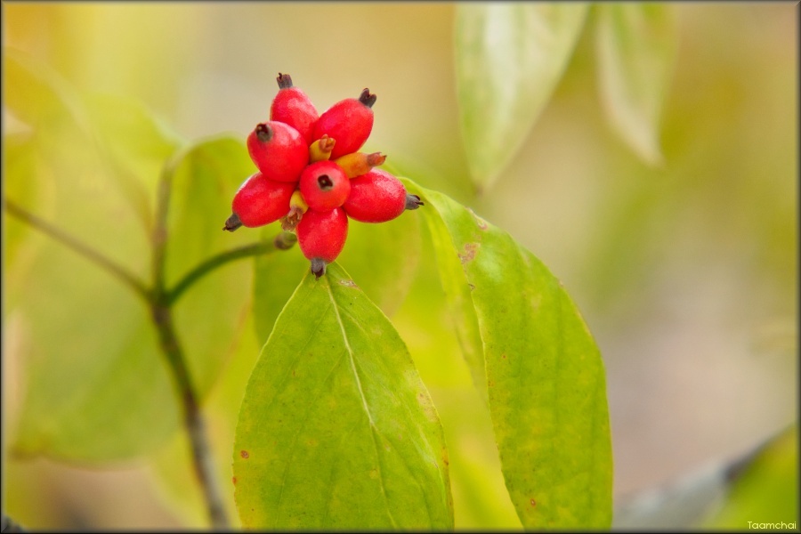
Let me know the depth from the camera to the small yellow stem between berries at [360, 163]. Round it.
about 19 cm
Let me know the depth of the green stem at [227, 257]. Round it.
about 22 cm
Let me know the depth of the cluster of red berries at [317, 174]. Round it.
about 18 cm
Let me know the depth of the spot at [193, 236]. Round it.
about 26 cm
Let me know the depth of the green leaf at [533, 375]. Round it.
about 19 cm
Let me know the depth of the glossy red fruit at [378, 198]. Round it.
about 18 cm
